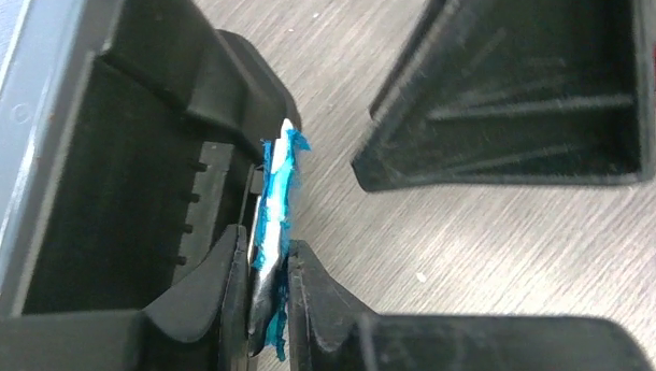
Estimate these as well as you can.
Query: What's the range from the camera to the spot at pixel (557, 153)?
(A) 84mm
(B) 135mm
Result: B
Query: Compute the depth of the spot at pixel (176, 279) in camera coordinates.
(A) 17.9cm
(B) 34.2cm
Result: A
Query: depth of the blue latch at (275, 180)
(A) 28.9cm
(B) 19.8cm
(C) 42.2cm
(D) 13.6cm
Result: D
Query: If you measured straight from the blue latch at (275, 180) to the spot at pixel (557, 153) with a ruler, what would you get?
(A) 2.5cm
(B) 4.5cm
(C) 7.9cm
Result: C
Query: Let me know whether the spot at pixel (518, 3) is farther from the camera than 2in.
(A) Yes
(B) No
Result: A
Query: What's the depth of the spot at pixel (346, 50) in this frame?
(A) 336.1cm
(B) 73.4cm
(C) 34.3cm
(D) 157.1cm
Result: C
